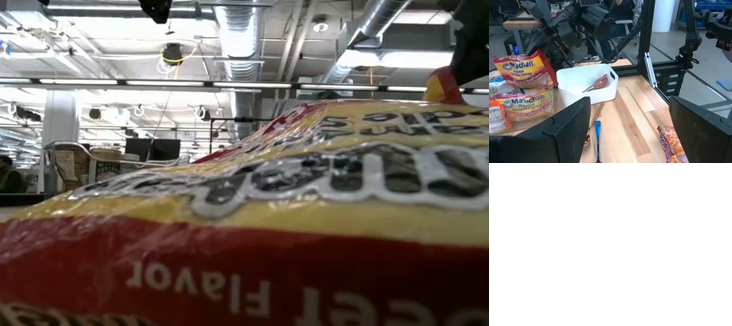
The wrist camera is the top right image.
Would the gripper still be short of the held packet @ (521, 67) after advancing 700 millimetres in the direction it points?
no

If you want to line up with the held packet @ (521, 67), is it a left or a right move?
left

